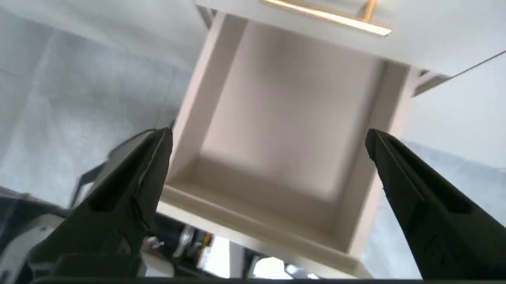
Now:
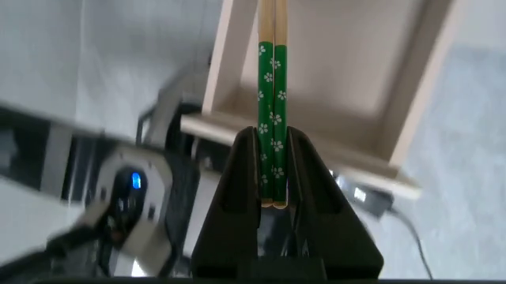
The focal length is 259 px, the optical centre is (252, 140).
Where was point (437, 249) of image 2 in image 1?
out of view
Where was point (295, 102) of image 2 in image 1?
[252, 179]
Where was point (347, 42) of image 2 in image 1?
[306, 127]
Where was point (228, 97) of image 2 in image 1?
[184, 168]
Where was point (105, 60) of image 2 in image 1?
[55, 110]
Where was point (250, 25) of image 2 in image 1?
[216, 100]
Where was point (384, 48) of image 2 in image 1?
[339, 136]
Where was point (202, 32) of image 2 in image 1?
[167, 97]
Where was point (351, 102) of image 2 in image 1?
[309, 184]
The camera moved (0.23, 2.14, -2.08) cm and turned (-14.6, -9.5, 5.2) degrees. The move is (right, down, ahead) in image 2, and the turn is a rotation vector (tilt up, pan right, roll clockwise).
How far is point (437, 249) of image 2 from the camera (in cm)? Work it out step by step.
Match in image 1: out of view, so can't triangulate
Depth ≈ 83.0 cm
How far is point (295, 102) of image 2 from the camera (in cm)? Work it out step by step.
Match in image 1: (252, 179)
Lens distortion: small
Corrected for the turn = (252, 179) rotated by (14.6, 9.5, -5.2) degrees = (296, 110)
Shift in y = 110 - 102 = 8 px, too small to triangulate
Depth ≈ 55.9 cm
